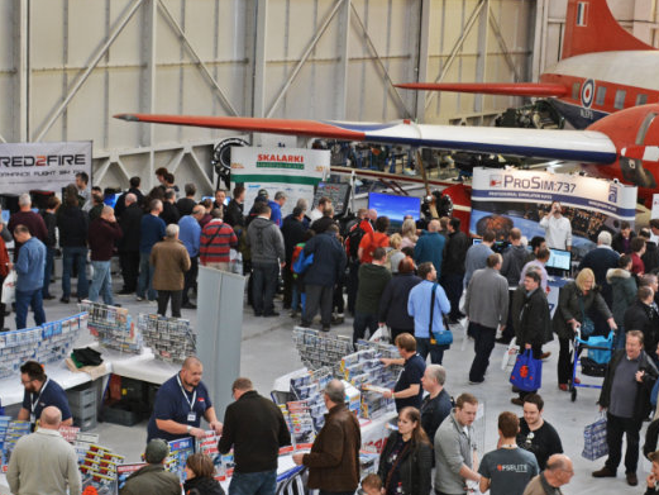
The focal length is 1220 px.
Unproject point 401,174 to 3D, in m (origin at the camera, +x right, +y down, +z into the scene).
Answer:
(1.52, -1.55, 25.53)

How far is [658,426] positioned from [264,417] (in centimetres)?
301

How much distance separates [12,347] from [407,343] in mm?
3621

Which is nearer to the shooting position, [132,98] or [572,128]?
[132,98]

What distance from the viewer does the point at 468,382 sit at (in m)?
14.1

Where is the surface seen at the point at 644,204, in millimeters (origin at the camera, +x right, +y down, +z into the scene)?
(5503, -753, 21144)

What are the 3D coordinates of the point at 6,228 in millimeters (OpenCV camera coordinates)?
(-4290, -255, 16267)

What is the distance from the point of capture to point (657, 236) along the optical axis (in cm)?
1684

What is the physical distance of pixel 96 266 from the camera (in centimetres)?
1585

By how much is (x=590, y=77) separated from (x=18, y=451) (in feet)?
70.7

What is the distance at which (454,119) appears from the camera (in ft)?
102

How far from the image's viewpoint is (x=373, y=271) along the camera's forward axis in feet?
46.9

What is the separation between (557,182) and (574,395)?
17.5ft

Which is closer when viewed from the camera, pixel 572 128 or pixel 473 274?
pixel 473 274

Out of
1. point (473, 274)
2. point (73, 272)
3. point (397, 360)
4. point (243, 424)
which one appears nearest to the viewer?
point (243, 424)

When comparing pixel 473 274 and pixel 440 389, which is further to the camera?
pixel 473 274

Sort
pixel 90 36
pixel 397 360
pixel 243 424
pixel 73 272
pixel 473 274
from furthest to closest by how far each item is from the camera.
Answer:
pixel 90 36 > pixel 73 272 > pixel 473 274 > pixel 397 360 > pixel 243 424

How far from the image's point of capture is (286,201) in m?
19.7

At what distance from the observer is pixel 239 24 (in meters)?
24.0

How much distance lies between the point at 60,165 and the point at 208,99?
597cm

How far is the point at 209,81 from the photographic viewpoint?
23.5m

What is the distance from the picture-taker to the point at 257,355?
14845 millimetres

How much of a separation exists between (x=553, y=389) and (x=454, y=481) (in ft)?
18.9
